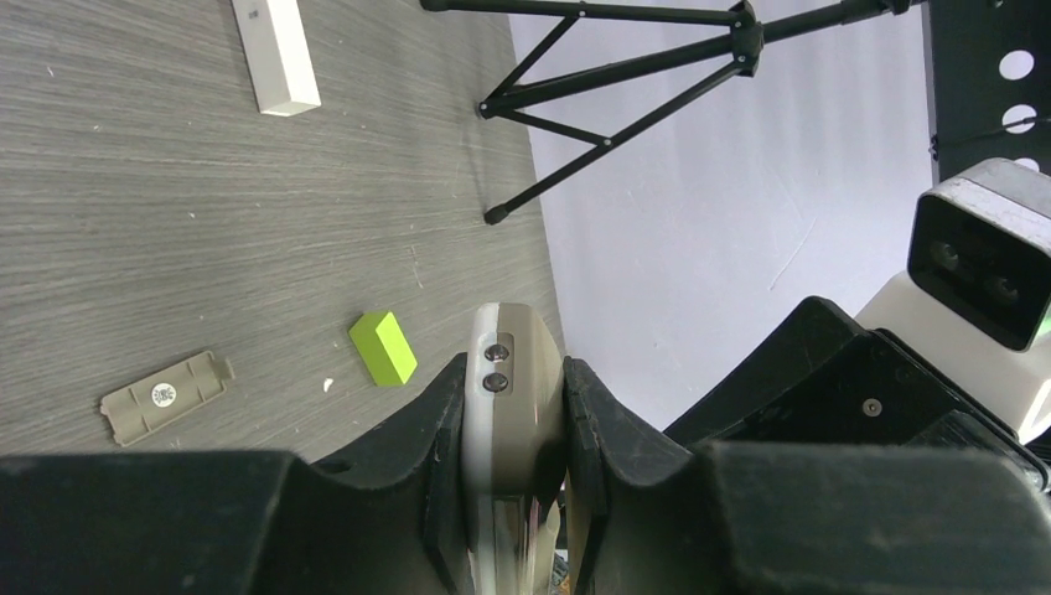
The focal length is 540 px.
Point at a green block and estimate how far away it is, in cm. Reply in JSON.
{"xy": [377, 335], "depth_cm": 36.9}
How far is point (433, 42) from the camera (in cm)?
55.0
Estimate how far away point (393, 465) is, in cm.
7.4
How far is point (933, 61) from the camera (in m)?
0.42
